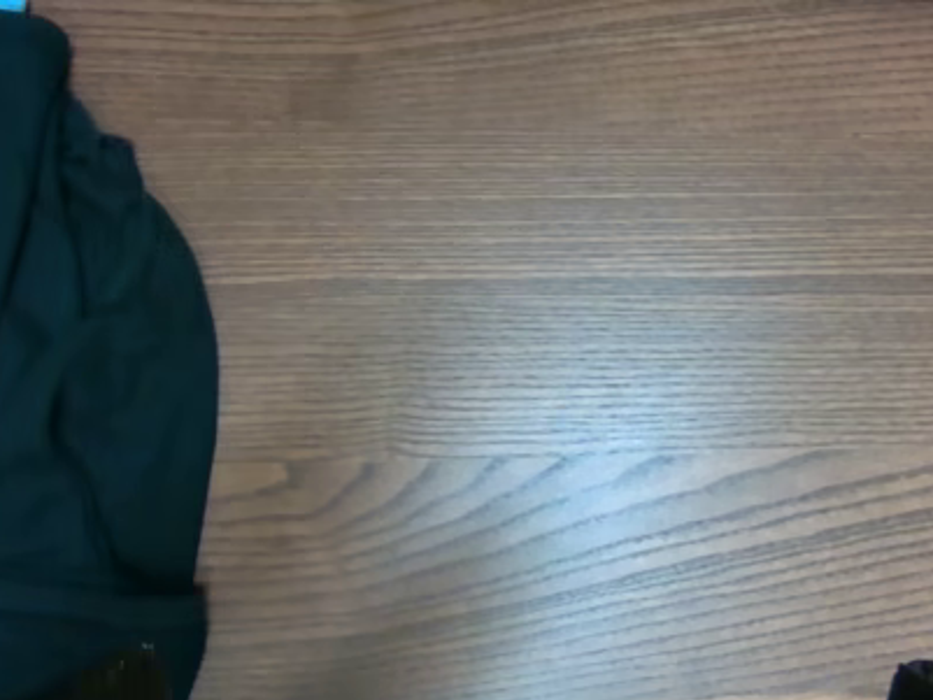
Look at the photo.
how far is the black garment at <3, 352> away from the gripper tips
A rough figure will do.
That's about 0.32 m.
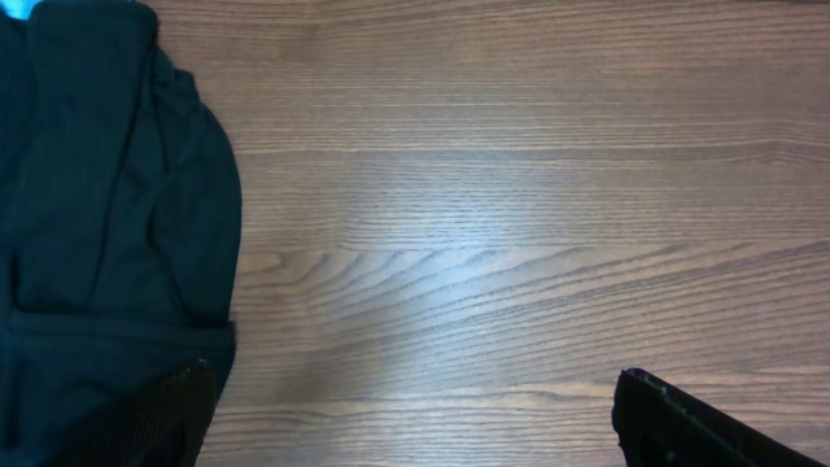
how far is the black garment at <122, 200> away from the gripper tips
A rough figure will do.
That's about 0.32 m.
